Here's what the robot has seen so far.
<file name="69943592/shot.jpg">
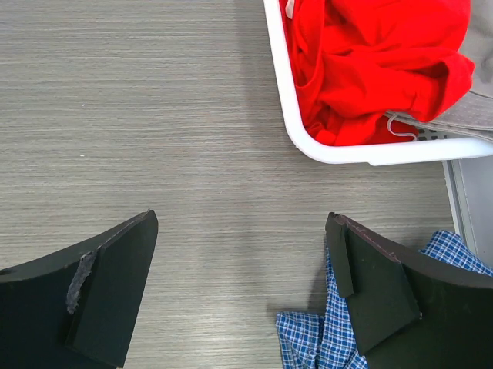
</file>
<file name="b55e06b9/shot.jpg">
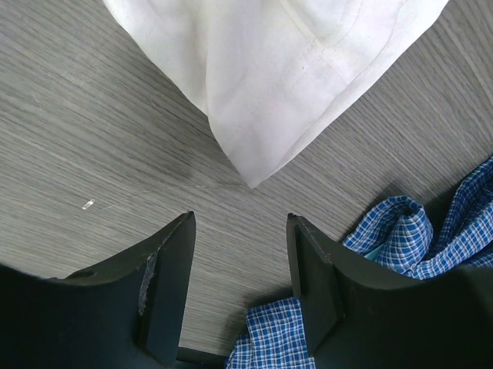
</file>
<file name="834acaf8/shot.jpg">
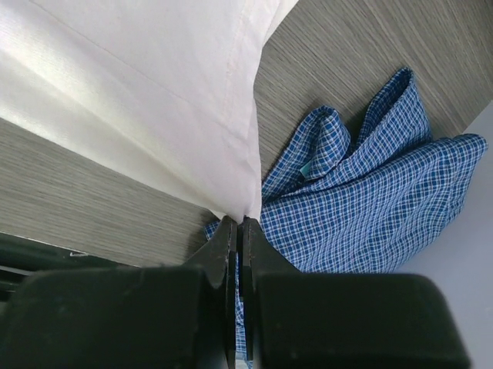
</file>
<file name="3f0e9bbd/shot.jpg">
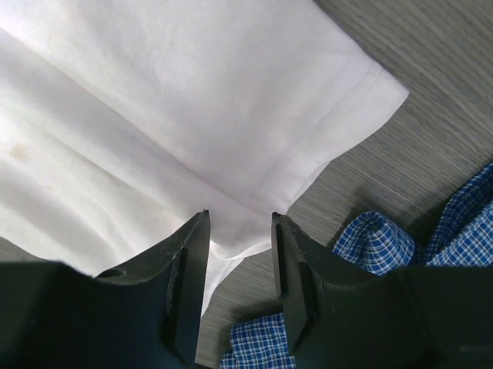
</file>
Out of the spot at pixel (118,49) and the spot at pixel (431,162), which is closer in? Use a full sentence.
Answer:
Depth-wise, of the spot at pixel (118,49) and the spot at pixel (431,162), the nearer is the spot at pixel (118,49).
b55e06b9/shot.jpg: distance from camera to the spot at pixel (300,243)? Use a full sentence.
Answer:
The camera is separated from the spot at pixel (300,243) by 12.1 cm.
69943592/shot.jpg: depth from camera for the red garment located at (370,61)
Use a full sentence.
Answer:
The red garment located at (370,61) has a depth from the camera of 24.3 cm.
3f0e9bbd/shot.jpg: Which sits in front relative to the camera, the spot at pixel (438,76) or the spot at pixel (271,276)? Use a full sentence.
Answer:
Between the spot at pixel (438,76) and the spot at pixel (271,276), the lens is nearest to the spot at pixel (438,76).
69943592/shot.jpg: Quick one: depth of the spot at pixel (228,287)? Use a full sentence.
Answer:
The spot at pixel (228,287) is at a depth of 30.5 cm.
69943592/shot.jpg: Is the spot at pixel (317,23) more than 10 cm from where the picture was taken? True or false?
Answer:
True
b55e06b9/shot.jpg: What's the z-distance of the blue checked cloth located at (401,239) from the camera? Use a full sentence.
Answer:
The estimated depth of the blue checked cloth located at (401,239) from the camera is 18.8 cm.
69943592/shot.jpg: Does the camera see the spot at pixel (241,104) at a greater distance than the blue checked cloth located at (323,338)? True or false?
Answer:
True
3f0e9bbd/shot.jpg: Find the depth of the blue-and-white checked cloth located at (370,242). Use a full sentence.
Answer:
Relative to the camera, the blue-and-white checked cloth located at (370,242) sits at a depth of 18.1 cm.
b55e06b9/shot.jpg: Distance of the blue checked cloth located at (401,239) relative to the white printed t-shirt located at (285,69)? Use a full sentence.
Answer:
In the real scene, the white printed t-shirt located at (285,69) and the blue checked cloth located at (401,239) are separated by 12.9 cm, point to point.
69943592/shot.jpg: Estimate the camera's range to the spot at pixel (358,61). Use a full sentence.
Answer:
The camera's distance to the spot at pixel (358,61) comes out to 24.5 cm.
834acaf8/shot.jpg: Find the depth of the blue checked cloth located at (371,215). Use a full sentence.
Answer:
The picture puts the blue checked cloth located at (371,215) at a depth of 28.6 cm.
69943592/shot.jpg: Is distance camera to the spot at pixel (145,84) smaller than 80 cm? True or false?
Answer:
True
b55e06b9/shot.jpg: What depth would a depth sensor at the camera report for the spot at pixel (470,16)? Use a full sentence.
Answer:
The z-distance from the camera to the spot at pixel (470,16) is 15.8 cm.
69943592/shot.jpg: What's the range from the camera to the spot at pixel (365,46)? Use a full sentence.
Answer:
The camera's distance to the spot at pixel (365,46) comes out to 25.7 cm.
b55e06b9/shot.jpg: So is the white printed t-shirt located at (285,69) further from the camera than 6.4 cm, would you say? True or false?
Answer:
True
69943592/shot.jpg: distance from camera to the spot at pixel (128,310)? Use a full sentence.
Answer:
The camera's distance to the spot at pixel (128,310) comes out to 11.6 cm.
